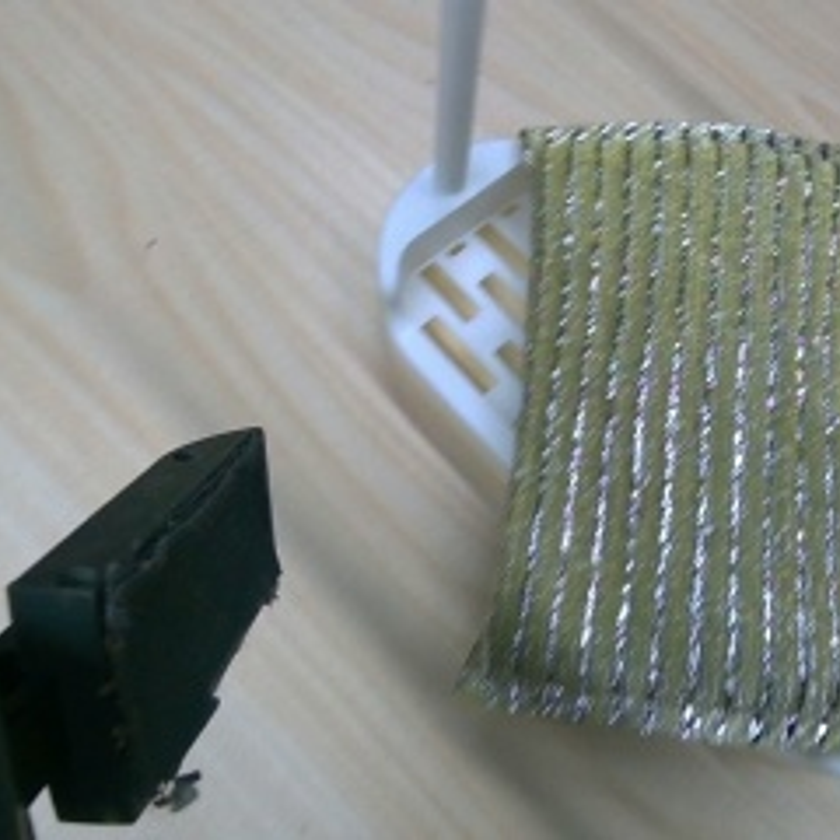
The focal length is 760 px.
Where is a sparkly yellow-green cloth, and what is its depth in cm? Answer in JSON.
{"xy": [698, 621], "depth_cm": 13.8}
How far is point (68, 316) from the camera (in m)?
0.185
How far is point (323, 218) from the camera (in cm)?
20.0
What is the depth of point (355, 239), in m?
0.199
